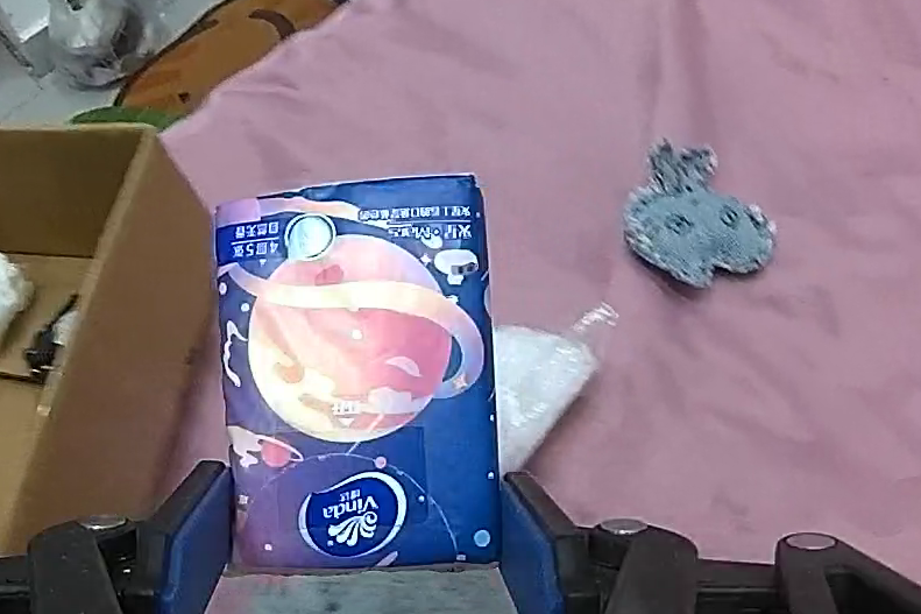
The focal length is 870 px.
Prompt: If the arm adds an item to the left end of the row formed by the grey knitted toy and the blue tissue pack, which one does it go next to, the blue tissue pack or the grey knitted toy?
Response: the blue tissue pack

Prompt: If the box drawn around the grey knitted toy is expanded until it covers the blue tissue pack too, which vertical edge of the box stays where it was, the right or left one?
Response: right

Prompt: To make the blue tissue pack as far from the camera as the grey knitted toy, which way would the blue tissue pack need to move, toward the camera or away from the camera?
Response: away from the camera

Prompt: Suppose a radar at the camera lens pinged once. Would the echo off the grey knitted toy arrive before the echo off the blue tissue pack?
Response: no

